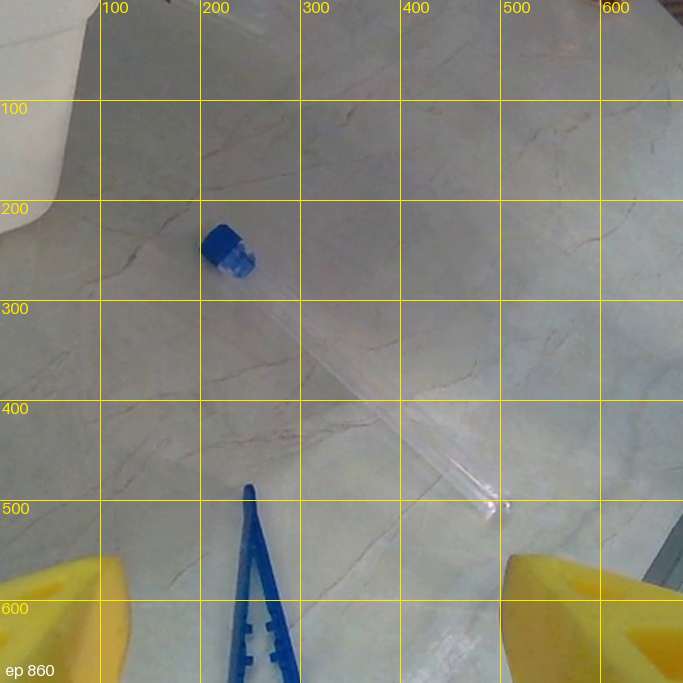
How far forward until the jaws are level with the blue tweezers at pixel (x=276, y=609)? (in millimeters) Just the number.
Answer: 91
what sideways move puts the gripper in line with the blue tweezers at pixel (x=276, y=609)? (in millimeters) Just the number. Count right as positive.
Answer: -12
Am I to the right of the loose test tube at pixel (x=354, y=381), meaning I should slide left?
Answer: nope
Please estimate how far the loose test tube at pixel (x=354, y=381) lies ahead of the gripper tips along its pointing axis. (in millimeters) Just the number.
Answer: 167
